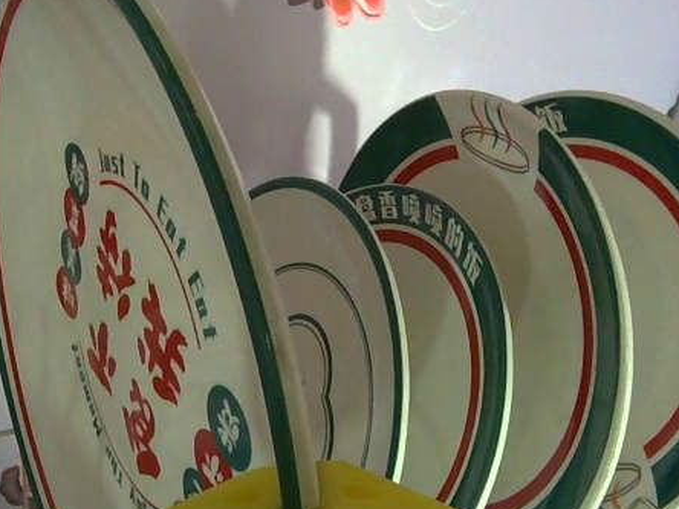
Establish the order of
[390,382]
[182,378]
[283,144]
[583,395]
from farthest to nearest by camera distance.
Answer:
[283,144] > [583,395] > [390,382] > [182,378]

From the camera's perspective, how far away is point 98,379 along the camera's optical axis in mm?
176

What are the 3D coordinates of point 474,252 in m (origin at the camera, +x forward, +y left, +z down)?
(0.207, -0.046, 0.000)

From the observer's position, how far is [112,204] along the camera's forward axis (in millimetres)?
146

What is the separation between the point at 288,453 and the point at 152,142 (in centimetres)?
7.6

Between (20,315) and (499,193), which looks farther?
(499,193)

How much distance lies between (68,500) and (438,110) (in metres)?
0.206

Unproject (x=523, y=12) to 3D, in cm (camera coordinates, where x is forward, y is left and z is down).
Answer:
(47.1, -14.1, -18.6)

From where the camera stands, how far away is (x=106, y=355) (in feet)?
0.558

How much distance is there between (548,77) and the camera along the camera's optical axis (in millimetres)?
511

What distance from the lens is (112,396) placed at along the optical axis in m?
0.171

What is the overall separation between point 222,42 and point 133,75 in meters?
0.292

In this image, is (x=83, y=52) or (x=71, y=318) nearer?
(x=83, y=52)

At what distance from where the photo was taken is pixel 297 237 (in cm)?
23.5

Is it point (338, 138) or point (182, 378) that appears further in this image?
point (338, 138)

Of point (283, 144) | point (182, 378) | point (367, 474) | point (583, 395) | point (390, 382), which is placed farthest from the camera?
point (283, 144)

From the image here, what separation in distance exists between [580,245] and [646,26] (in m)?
0.424

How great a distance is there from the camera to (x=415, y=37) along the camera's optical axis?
444 mm

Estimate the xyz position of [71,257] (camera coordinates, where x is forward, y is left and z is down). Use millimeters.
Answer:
(172, 80, 1)

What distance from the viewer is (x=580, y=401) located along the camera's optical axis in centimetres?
19.6

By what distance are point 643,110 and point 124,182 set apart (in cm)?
19.8

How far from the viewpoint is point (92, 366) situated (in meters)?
0.177

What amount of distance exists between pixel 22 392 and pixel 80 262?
0.239 feet
